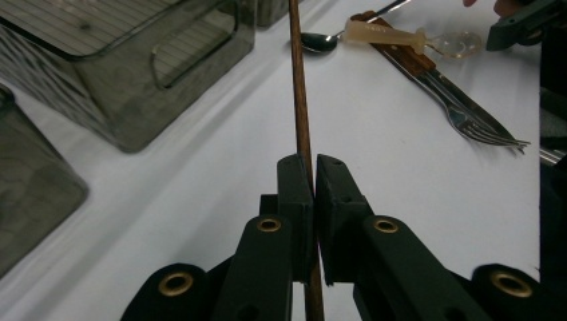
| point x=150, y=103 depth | 17.7 cm |
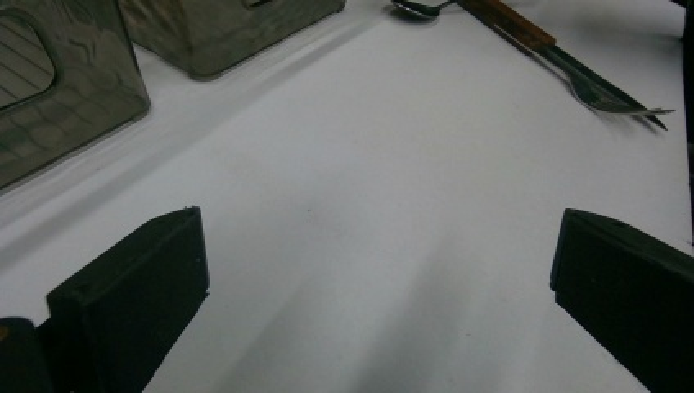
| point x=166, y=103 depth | 18.6 cm |
